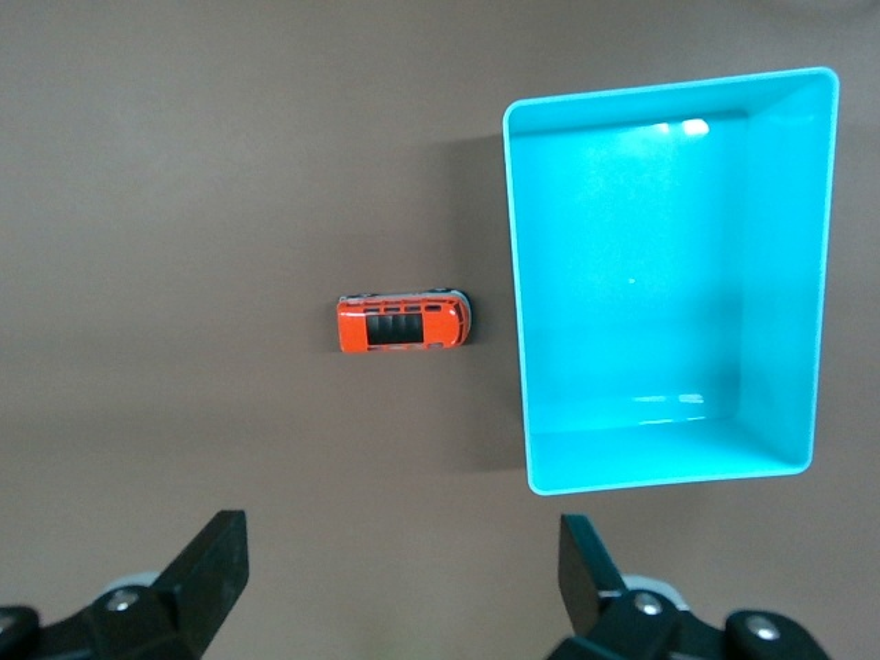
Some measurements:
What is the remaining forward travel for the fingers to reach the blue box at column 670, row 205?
Estimated 349 millimeters.
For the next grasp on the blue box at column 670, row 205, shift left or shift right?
From what I can see, right.
